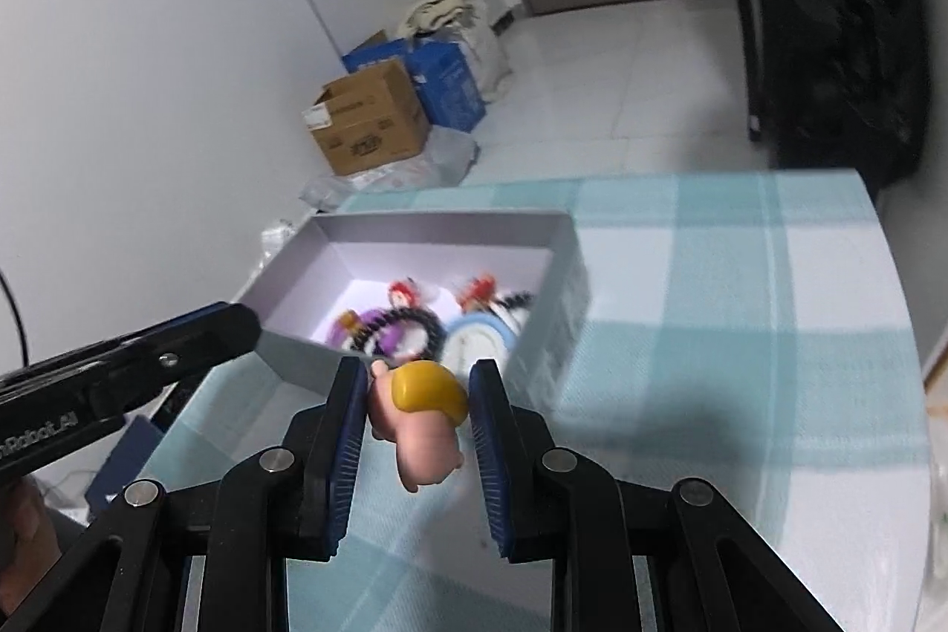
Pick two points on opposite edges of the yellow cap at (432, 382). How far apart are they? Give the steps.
True size ≈ 1.2 cm
Endpoints: (424, 410), (438, 364)
Apparent size = √((438 - 424)² + (410 - 364)²) = 48 px
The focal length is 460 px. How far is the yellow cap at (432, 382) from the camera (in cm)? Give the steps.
Distance = focal length · true size / apparent size = 460 · 1.2 / 48 = 11.5 cm
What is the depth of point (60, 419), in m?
0.079
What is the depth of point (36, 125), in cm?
64.6
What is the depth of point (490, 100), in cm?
153.4
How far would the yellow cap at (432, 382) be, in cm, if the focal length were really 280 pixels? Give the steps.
Distance = focal length · true size / apparent size = 280 · 1.2 / 48 = 7.0 cm
